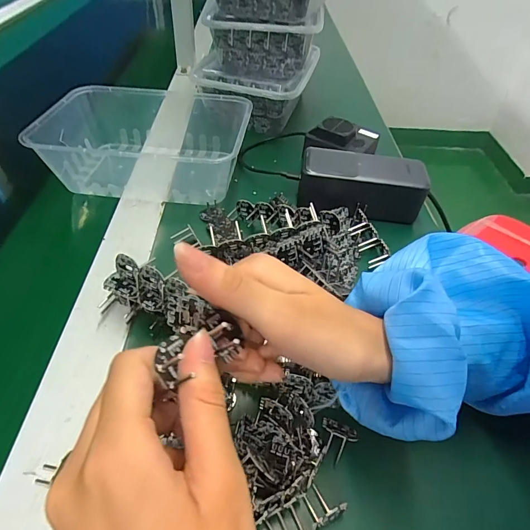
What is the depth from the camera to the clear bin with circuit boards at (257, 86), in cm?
51.7
